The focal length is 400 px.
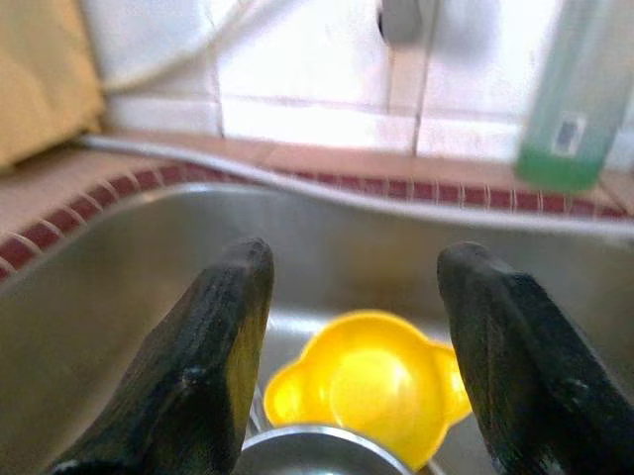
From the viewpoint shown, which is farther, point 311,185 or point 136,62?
point 136,62

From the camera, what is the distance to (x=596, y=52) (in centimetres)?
26.5

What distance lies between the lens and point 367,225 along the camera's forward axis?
1.041 ft

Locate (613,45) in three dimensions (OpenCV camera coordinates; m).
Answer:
(0.197, -0.124, 0.259)

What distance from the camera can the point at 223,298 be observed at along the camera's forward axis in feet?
0.221

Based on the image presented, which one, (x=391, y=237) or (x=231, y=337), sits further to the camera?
(x=391, y=237)

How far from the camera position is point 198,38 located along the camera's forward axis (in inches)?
14.01

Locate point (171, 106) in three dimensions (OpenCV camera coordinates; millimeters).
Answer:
(-143, -126, 391)

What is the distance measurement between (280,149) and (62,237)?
0.194 m

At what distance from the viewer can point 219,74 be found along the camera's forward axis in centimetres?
36.9

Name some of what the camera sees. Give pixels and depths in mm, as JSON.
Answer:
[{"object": "yellow cup", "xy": [371, 381], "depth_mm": 294}]

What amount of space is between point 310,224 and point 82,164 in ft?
0.643

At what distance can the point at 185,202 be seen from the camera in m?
0.324

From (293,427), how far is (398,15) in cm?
28.2

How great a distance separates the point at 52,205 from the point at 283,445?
0.226 metres

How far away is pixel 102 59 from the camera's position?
0.378 metres

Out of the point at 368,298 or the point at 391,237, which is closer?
the point at 391,237

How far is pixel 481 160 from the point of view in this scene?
1.198 ft
